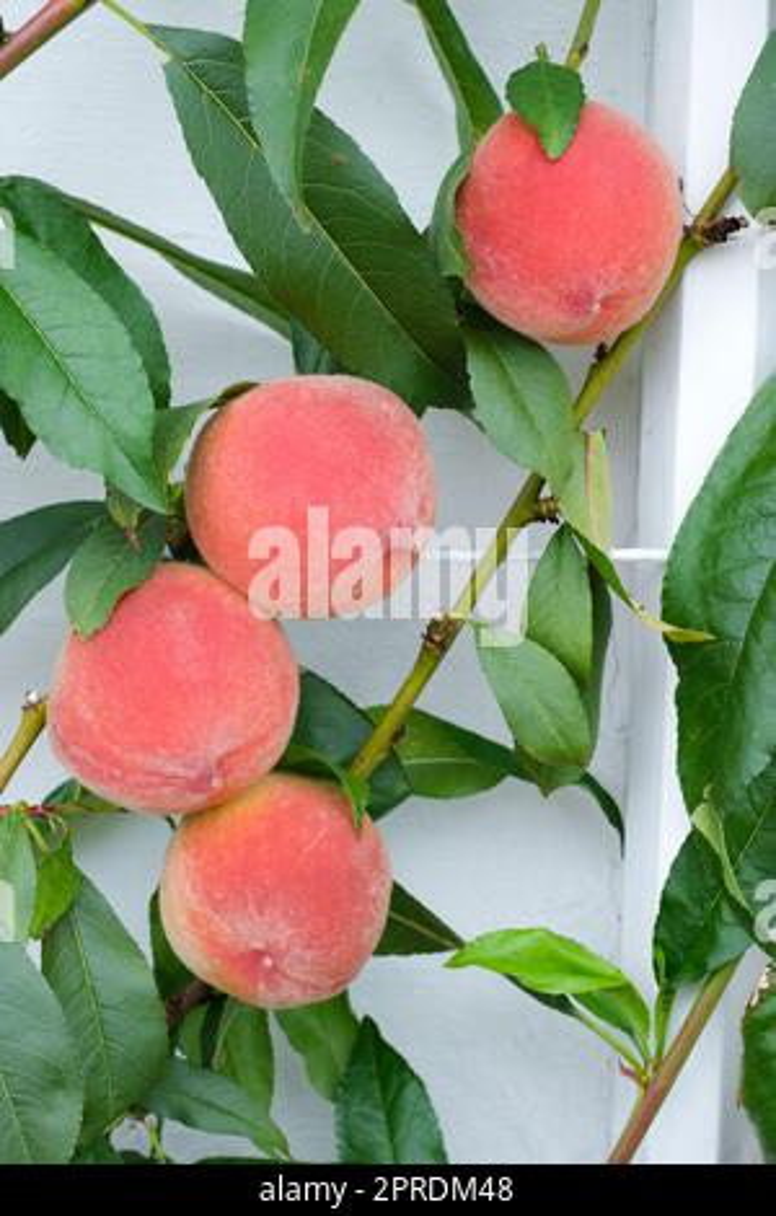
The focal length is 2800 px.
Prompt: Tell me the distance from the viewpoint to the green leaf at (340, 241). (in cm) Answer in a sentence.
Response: The green leaf at (340, 241) has a depth from the camera of 79.3 cm.

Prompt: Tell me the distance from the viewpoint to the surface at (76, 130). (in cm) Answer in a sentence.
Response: The surface at (76, 130) has a depth from the camera of 91.6 cm.

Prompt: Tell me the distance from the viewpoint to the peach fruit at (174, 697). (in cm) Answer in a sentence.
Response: The peach fruit at (174, 697) has a depth from the camera of 76.4 cm.

